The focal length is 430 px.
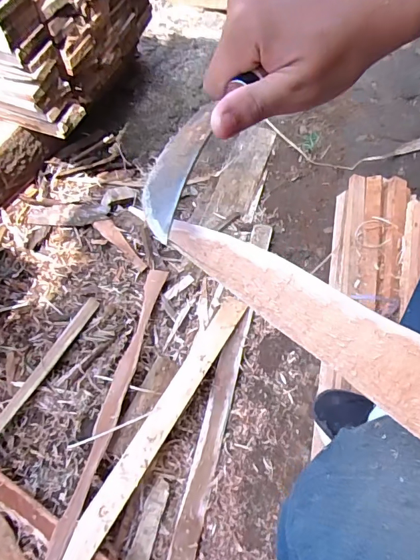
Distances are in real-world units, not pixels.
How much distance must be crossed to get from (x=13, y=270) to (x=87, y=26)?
561 millimetres

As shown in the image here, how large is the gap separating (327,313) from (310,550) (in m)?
0.13

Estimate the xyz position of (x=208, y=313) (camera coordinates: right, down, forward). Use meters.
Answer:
(-0.002, 0.079, 1.017)

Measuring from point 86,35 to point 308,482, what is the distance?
3.185 ft

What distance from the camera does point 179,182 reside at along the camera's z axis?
19.7 cm

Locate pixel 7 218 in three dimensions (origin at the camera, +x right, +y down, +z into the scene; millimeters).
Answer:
(-493, -150, 1037)

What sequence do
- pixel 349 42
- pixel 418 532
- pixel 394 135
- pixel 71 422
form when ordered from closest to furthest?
1. pixel 418 532
2. pixel 349 42
3. pixel 71 422
4. pixel 394 135

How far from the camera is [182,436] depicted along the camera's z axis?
0.92 m

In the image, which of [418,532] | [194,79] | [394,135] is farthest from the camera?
[194,79]

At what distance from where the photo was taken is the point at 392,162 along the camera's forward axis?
103.9 centimetres

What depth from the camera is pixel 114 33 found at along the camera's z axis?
99.6cm

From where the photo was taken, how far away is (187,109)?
1222 mm

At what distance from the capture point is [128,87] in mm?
1240

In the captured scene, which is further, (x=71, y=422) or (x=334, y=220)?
(x=334, y=220)

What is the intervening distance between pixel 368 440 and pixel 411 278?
61.2 cm

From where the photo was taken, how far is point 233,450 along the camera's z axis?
0.90m

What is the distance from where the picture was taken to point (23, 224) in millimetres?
1047

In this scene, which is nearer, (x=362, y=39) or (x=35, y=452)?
(x=362, y=39)

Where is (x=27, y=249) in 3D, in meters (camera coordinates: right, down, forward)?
(-0.440, -0.073, 1.028)

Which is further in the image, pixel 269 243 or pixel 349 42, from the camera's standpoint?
pixel 269 243

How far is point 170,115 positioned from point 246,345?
0.69 m

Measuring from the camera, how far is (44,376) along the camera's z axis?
34.66 inches

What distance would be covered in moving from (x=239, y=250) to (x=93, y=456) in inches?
30.16
